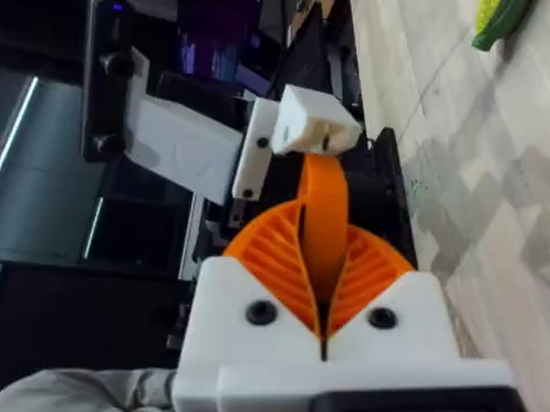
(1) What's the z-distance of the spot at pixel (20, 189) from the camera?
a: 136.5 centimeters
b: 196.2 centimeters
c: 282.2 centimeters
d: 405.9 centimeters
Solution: d
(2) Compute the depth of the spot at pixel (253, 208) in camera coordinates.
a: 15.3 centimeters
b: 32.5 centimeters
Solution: b
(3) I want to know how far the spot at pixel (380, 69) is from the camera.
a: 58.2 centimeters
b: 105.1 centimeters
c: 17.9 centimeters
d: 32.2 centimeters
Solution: a
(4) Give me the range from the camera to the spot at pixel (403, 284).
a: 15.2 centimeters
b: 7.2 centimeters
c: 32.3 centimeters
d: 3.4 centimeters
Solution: a
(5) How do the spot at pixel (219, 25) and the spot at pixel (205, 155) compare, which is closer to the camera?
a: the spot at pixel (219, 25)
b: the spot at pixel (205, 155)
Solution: b
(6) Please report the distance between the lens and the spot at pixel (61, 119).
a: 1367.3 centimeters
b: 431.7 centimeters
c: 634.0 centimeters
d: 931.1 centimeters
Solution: b
